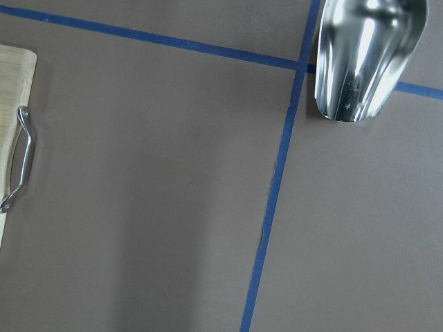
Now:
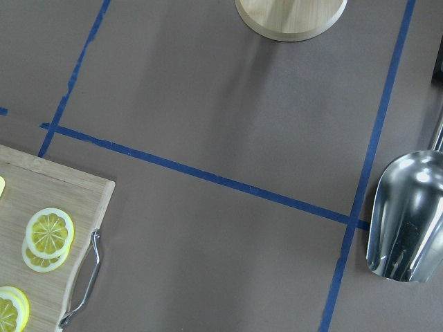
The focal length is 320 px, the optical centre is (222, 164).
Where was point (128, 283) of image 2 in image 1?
[68, 160]
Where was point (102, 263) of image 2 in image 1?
[36, 143]
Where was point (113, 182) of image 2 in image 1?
[33, 53]
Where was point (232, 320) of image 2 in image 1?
[183, 183]
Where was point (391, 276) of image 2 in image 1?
[343, 118]
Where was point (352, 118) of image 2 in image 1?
out of view
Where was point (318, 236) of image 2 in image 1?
[265, 87]
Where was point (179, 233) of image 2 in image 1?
[116, 101]
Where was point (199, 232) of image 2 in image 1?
[138, 97]
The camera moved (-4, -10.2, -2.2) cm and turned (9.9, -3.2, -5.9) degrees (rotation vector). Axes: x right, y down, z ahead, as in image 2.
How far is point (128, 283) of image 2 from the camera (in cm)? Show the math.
Match in image 1: (68, 160)
Lens distortion: small
With the camera's turn undone = (68, 160) rotated by (-9.9, 3.2, 5.9) degrees = (87, 200)
Disparity in y = 200 - 283 = -83 px
Pixels from centre = 200 - 164 = 36 px
Depth = (focal length * move down - pixels from centre * move ahead) / disparity = (320 * (-10.2) - 36 * (-2.2)) / (-83) = (-3264 - (-79.2)) / (-83) = -3184.8 / (-83) = 38.4 cm
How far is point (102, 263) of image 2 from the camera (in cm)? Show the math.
Match in image 1: (36, 143)
Lens distortion: small
With the camera's turn undone = (36, 143) rotated by (-9.9, 3.2, 5.9) degrees = (60, 181)
Disparity in y = 181 - 263 = -82 px
Pixels from centre = 181 - 164 = 17 px
Depth = (focal length * move down - pixels from centre * move ahead) / disparity = (320 * (-10.2) - 17 * (-2.2)) / (-82) = (-3264 - (-37.4)) / (-82) = -3226.6 / (-82) = 39.3 cm
